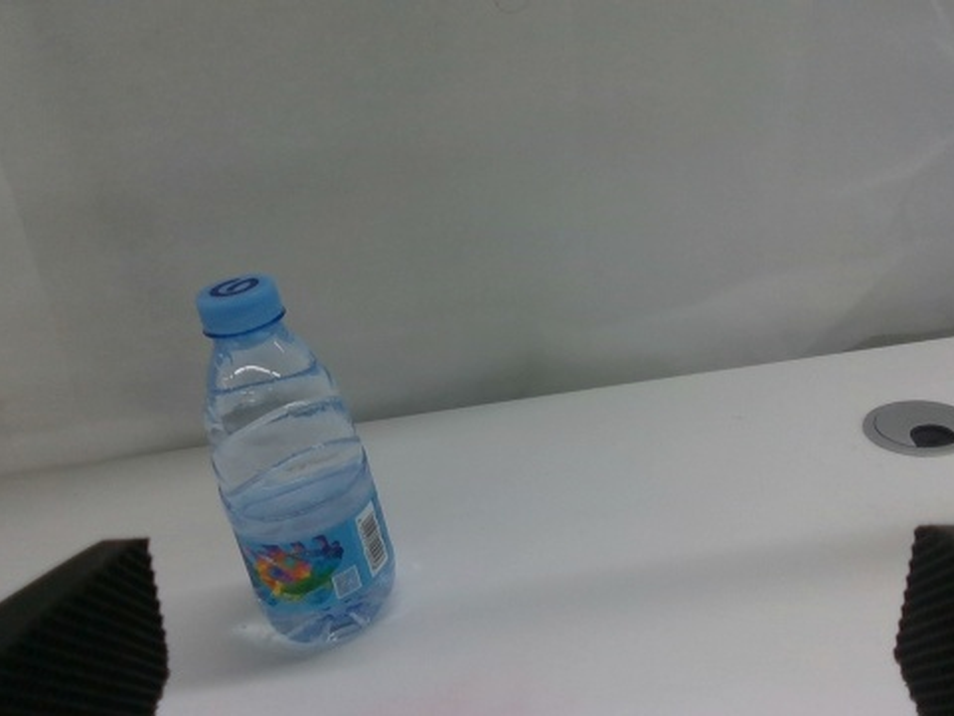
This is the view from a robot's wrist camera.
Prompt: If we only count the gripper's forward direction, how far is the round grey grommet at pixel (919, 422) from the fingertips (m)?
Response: 0.355 m.

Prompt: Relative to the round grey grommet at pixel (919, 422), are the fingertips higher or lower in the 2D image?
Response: Lower.

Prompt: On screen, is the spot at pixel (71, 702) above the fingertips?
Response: No.

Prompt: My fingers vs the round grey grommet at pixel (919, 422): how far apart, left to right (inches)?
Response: Right 8.7 in.

